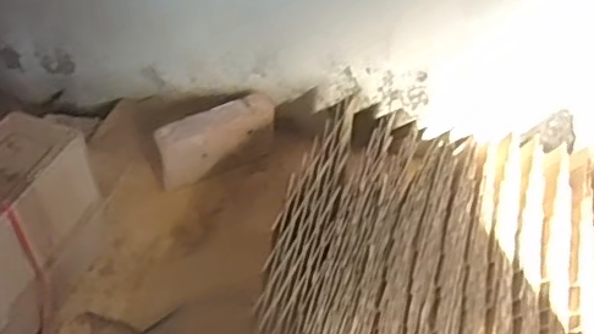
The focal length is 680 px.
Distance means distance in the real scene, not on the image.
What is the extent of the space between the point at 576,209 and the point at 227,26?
2.322 feet

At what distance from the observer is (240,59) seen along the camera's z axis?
1356 millimetres

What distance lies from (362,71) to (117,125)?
1.719 feet

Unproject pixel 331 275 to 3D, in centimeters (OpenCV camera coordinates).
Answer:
(4.7, 14.7, 92.5)

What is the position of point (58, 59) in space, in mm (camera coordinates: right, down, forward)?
(-520, -234, 1470)

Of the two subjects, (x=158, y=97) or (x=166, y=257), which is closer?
(x=166, y=257)

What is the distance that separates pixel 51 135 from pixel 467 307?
0.632 metres

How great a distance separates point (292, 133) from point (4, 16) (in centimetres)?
66.6

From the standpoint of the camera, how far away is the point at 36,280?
95.4cm

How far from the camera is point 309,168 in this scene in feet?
3.542

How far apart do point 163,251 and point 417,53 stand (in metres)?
0.581

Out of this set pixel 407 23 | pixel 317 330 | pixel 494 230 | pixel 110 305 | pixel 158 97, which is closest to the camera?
pixel 317 330

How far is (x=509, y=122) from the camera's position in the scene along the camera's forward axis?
1.280m

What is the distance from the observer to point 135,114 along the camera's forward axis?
4.728 feet

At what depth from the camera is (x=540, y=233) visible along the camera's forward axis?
1020 mm

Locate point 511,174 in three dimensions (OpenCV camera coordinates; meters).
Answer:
(0.338, 0.012, 1.087)

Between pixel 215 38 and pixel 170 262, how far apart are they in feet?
1.490

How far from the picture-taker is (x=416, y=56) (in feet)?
4.127

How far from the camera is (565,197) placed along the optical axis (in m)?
1.085

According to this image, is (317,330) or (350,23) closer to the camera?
(317,330)

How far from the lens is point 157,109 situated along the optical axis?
4.713 ft

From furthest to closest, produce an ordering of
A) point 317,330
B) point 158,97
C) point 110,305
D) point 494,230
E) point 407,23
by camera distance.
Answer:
point 158,97 → point 407,23 → point 110,305 → point 494,230 → point 317,330

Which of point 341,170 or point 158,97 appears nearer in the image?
point 341,170
